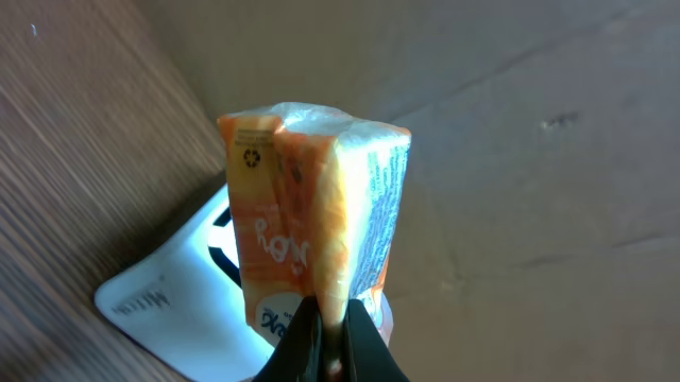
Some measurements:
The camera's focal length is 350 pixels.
In camera coordinates, pixel (360, 292) has a depth of 9 centimeters.
When pixel (92, 214) and pixel (463, 222) are compared by camera distance, the farther is pixel (463, 222).
From the viewpoint of this photo, pixel (151, 48) is 25 centimeters away.
The distance between the lens and pixel (312, 187) is 8 centimeters.
The z-distance from the camera to pixel (165, 257) is 15 centimeters.
Seen from the camera, pixel (244, 89) lies at a depth of 27 centimeters.
